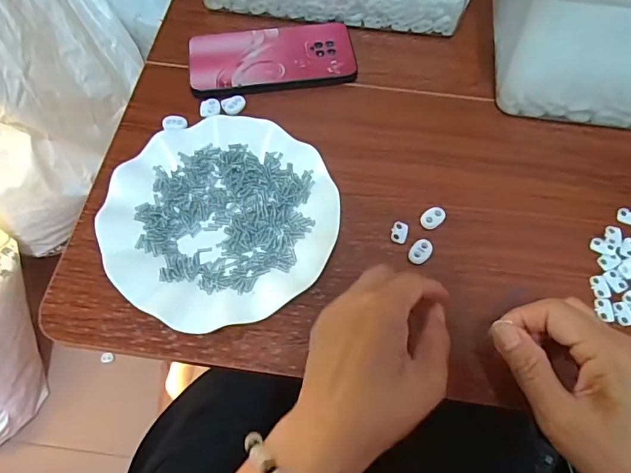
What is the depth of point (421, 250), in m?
0.374
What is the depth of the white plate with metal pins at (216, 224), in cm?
37.8
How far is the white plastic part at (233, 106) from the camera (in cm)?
44.6
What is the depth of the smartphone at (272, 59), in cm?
47.0
